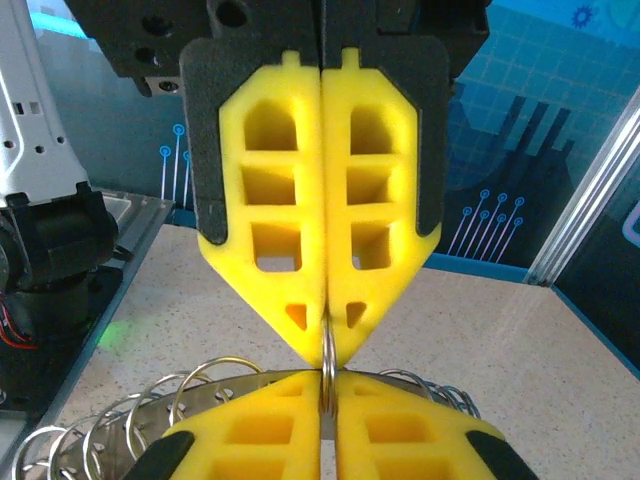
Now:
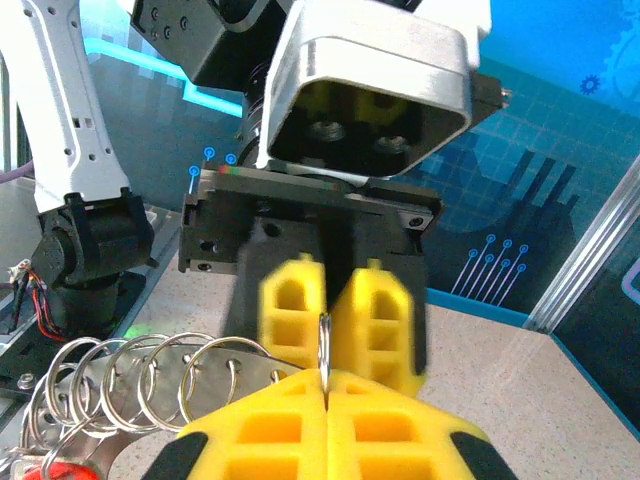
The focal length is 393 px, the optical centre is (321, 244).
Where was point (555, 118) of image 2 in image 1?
[546, 58]
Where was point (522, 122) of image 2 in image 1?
[510, 65]
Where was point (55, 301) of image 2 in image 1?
[17, 308]
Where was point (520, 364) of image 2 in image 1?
[522, 321]
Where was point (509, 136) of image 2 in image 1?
[497, 82]
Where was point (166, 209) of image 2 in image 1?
[141, 195]
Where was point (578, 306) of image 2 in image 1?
[578, 255]
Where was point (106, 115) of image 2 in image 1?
[58, 97]
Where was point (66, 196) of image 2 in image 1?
[7, 197]
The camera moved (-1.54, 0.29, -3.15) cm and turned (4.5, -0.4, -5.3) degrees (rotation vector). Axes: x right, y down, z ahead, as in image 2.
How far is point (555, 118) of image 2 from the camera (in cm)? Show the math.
In image 1: (546, 58)
Lens distortion: small
Without the rotation = (546, 58) rotated by (-4.5, 0.4, 5.3) degrees = (557, 115)
Parallax in y = 115 − 118 = -3 px, too small to triangulate
Depth by eye ≈ 64.8 cm
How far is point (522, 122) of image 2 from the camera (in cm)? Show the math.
In image 1: (510, 65)
Lens distortion: small
Without the rotation = (510, 65) rotated by (-4.5, 0.4, 5.3) degrees = (522, 118)
Parallax in y = 118 − 122 = -4 px, too small to triangulate
Depth by eye ≈ 65.0 cm
